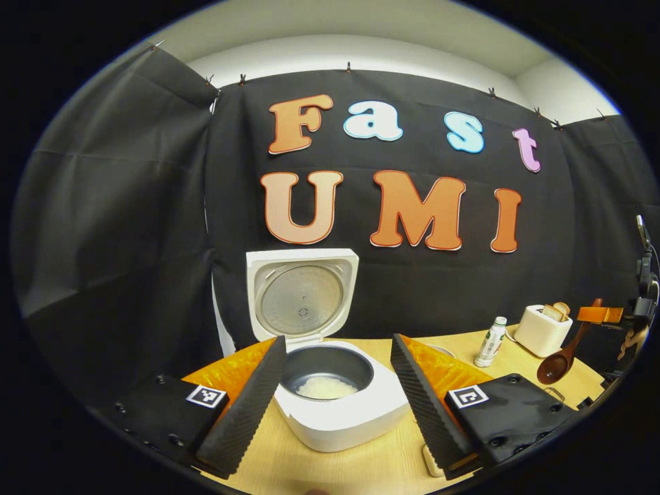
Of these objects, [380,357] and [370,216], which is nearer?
[380,357]

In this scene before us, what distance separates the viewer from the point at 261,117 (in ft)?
2.68

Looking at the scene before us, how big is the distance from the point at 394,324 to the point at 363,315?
139 mm

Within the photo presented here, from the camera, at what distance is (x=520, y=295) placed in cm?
75.7

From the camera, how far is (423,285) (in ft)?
2.60

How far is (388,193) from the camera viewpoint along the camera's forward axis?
77.1 centimetres

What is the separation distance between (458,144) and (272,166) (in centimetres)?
80.1

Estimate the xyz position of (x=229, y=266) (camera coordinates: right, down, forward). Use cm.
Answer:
(-45.8, 9.6, 92.2)

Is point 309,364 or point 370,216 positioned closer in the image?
point 309,364

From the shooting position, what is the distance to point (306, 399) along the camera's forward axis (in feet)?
0.94

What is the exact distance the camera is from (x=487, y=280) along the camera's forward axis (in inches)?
30.27

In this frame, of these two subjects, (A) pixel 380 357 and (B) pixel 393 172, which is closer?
(A) pixel 380 357

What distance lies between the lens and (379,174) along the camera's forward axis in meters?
0.77

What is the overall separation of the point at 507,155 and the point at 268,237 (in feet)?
3.94

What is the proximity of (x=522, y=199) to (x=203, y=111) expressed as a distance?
161.9 centimetres

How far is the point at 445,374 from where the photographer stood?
83mm

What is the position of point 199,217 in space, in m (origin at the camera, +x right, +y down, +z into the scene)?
(-0.582, -0.153, 0.852)

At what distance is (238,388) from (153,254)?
2.537 feet

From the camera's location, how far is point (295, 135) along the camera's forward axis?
0.81 metres

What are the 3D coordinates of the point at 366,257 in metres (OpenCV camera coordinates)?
(0.134, 0.042, 0.809)

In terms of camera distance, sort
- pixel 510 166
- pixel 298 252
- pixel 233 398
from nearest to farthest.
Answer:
pixel 233 398, pixel 298 252, pixel 510 166

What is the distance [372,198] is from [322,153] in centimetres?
28.6

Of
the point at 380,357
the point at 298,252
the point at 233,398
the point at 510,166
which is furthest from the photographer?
the point at 510,166
